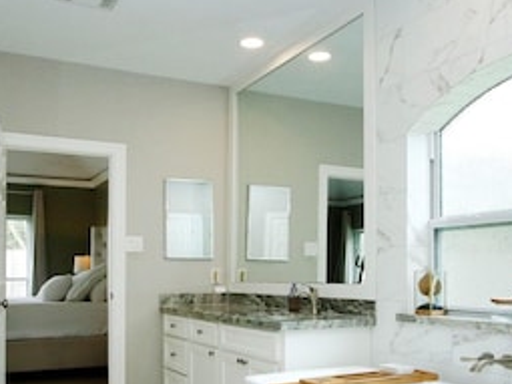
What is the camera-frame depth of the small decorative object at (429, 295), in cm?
285.0
